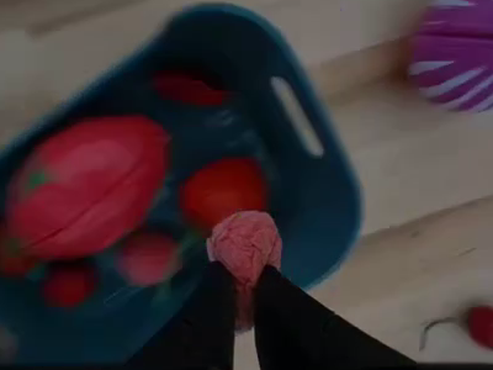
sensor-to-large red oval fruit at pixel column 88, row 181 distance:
0.144m
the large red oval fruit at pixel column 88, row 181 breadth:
0.044m
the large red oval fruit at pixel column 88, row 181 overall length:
0.067m
